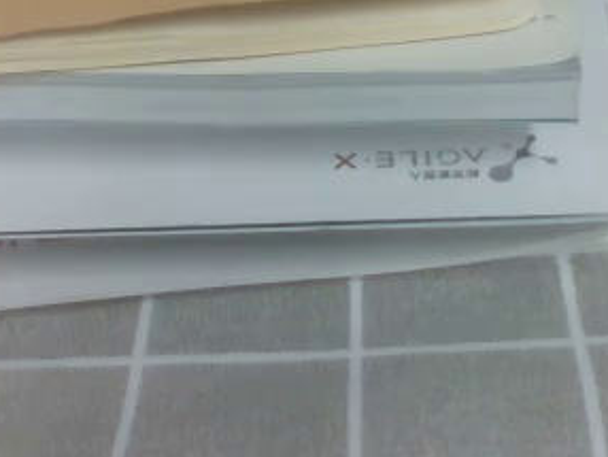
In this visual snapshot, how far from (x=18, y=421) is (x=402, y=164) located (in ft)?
0.318

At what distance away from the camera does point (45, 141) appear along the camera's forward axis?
0.932 ft

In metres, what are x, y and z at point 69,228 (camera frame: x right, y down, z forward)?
(-0.049, 0.000, 0.271)

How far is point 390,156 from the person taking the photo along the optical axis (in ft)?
0.905

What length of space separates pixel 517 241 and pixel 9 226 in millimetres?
111

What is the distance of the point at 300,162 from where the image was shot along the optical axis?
0.909 ft

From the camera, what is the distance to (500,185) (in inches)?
10.59

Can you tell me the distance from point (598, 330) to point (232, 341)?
78mm

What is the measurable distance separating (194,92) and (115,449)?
0.243ft

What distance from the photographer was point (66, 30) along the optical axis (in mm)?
256

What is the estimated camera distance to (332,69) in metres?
0.249

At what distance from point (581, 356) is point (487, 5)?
7.6 cm

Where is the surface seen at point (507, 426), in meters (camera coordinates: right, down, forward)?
(0.041, 0.040, 0.258)

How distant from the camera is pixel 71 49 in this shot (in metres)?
0.254

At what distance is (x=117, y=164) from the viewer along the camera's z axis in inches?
11.06

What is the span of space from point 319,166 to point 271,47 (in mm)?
35

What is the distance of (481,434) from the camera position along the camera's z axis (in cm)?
25.7

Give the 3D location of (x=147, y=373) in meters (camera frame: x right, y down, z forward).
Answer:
(-0.033, 0.031, 0.277)
